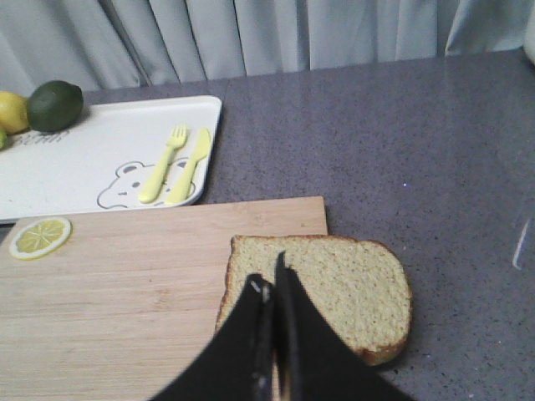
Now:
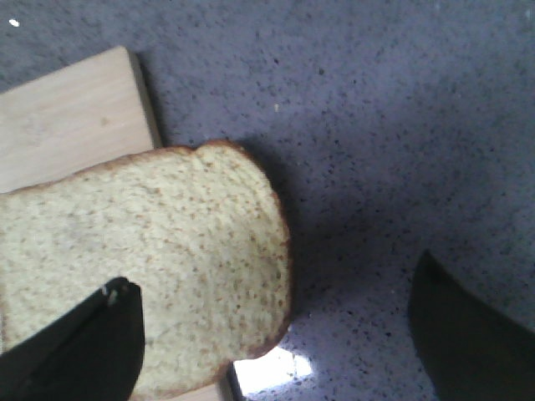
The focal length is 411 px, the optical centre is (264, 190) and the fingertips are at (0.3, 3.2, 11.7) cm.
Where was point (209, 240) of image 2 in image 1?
[361, 284]
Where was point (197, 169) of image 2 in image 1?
[359, 250]
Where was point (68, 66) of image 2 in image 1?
[288, 198]
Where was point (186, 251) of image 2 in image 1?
[346, 285]
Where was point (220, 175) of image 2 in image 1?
[372, 256]
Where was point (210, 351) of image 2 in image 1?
[352, 339]
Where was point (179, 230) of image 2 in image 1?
[343, 274]
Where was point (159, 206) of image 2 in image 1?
[333, 261]
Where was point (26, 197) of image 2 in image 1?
[257, 240]
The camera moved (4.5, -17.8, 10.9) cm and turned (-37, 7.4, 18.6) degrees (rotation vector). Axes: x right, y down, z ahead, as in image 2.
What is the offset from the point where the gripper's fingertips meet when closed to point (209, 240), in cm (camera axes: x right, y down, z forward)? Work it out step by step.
In image 1: (361, 284)
Lens distortion: small
Corrected for the turn = (361, 284) rotated by (37, -7.4, -18.6) degrees = (292, -19)
Shift in y = -19 - 240 = -259 px
Pixels from centre = -19 - 190 = -209 px
Depth = (focal length × move down - pixels from centre × move ahead) / shift = (411 × (-17.8) - (-209) × 10.9) / (-259) = (-7315.8 - (-2278.1)) / (-259) = -5037.7 / (-259) = 19.5 cm
Right of the camera = (x - centre x) × depth / focal length = (209 - 264) × 19.5 / 411 = -2.6 cm
Down from the camera = (y - centre y) × depth / focal length = (240 - 190) × 19.5 / 411 = 2.4 cm
From the fingertips = (right, down, depth) - fingertips = (-2.6, 2.4, 19.5) - (0.3, 3.2, 11.7) = (-2.9, -0.8, 7.8) cm
Is that point where the fingertips would close? no
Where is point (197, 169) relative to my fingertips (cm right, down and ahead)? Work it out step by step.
In image 1: (359, 250)
Lens distortion: small
Corrected for the turn = (359, 250) rotated by (37, -7.4, -18.6) degrees = (281, -59)
Shift in y = -59 - 169 = -228 px
Pixels from centre = -59 - 190 = -249 px
Depth = (focal length × move down - pixels from centre × move ahead) / shift = (411 × (-17.8) - (-249) × 10.9) / (-228) = (-7315.8 - (-2714.1)) / (-228) = -4601.7 / (-228) = 20.2 cm
Right of the camera = (x - centre x) × depth / focal length = (197 - 264) × 20.2 / 411 = -3.3 cm
Down from the camera = (y - centre y) × depth / focal length = (169 - 190) × 20.2 / 411 = -1.0 cm
From the fingertips = (right, down, depth) - fingertips = (-3.3, -1.0, 20.2) - (0.3, 3.2, 11.7) = (-3.6, -4.2, 8.5) cm
Is that point where the fingertips would close? no
